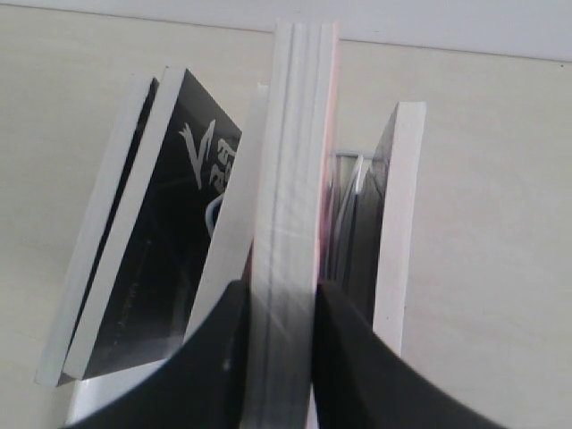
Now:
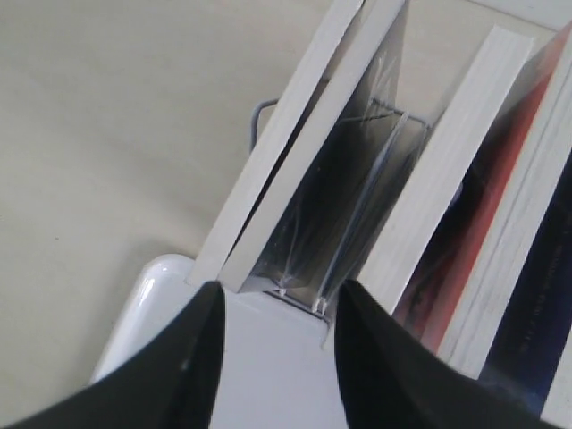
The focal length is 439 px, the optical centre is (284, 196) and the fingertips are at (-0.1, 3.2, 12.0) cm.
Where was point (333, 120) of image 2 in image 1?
[138, 209]
